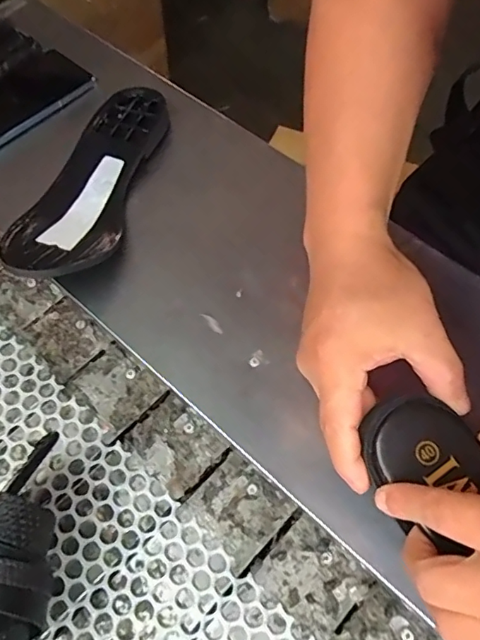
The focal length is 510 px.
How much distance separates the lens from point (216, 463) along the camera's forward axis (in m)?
0.375

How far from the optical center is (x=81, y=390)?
15.73 inches

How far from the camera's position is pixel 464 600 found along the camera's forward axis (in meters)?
0.220

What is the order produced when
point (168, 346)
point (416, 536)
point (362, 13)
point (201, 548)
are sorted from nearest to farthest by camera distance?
point (416, 536)
point (362, 13)
point (201, 548)
point (168, 346)

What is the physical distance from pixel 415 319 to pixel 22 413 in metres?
0.296

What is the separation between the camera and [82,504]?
358 millimetres

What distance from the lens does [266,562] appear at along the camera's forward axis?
0.342 metres

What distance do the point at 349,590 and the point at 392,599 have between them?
0.028 metres

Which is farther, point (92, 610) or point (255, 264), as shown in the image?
point (255, 264)

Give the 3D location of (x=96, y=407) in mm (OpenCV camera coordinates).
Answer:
(-113, 69, 393)

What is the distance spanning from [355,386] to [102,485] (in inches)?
7.98

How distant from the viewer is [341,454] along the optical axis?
0.280 meters

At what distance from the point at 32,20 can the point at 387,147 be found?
0.549m

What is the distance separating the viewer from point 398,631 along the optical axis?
1.057 ft

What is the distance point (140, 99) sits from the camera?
1.672ft

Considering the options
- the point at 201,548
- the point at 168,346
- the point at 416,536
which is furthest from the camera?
the point at 168,346

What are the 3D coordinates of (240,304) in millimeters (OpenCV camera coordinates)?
(0, -13, 414)

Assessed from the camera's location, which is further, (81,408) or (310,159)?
(81,408)

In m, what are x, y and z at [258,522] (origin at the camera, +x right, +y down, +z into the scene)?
(0.013, 0.142, 0.354)

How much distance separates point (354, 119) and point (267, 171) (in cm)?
17.2

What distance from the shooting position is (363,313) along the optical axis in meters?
0.279

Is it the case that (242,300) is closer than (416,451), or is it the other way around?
(416,451)
